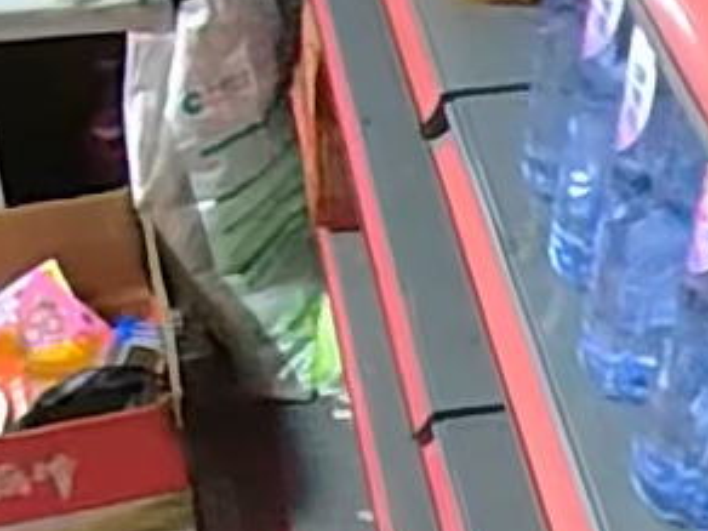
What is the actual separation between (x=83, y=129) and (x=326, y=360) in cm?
45.4

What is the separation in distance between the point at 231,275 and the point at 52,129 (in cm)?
31.3

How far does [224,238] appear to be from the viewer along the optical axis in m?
1.889

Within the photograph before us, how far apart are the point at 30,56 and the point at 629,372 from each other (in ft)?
4.337

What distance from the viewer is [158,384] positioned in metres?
1.641

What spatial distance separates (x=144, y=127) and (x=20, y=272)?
0.282 m

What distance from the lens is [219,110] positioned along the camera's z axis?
1.806 m

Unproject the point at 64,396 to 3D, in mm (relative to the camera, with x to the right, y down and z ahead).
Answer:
(-346, 156, 1633)

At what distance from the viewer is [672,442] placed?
57.8 cm

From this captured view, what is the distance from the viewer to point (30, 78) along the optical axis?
5.842ft

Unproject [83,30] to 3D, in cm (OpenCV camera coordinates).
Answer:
(-34.6, -30.1, 174.6)

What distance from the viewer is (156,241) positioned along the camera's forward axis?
6.275 ft

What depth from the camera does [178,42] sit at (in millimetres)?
1748

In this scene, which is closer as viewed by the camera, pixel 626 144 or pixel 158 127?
pixel 626 144

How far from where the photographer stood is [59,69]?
177.4 centimetres

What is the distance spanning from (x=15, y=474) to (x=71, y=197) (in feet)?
1.435

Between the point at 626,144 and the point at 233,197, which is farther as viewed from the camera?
the point at 233,197

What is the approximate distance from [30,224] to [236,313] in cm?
31.0

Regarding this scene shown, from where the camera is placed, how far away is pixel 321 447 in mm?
1952

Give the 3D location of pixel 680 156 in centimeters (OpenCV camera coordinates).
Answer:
(12.5, -4.2, 52.6)
